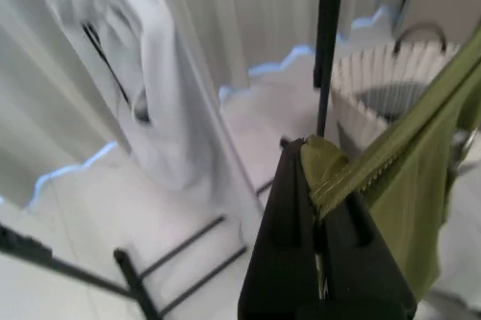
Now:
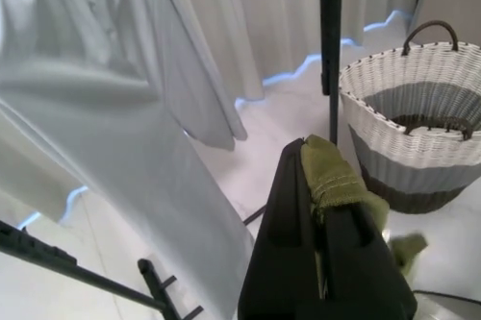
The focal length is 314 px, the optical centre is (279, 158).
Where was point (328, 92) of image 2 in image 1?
[320, 84]
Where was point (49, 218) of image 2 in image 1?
[14, 204]
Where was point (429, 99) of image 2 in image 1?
[415, 99]
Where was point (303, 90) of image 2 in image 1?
[289, 83]
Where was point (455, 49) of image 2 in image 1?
[443, 49]
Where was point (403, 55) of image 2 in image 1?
[394, 53]
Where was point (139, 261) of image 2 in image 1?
[116, 251]
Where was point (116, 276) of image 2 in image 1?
[89, 265]
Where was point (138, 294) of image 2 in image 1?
[114, 286]
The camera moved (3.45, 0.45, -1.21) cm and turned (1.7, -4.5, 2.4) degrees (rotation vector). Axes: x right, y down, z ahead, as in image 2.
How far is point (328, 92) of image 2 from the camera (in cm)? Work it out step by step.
In image 1: (320, 84)
Lens distortion: small
Without the rotation = (320, 84) rotated by (-1.7, 4.5, -2.4) degrees = (342, 91)
Shift in x = 342 - 328 = 14 px
Pixels from centre = 342 - 279 = 63 px
Depth = (focal length · move right - pixels from centre · move ahead) / shift = (314 · 3.45 - 63 · (-1.21)) / 14 = (1083.3 - (-76.23)) / 14 = 1159.53 / 14 = 82.8 cm
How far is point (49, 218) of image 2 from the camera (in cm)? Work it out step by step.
In image 1: (14, 204)
Lens distortion: small
Without the rotation = (14, 204) rotated by (-1.7, 4.5, -2.4) degrees = (55, 221)
Shift in x = 55 - 49 = 6 px, too small to triangulate
Depth by eye ≈ 121.0 cm
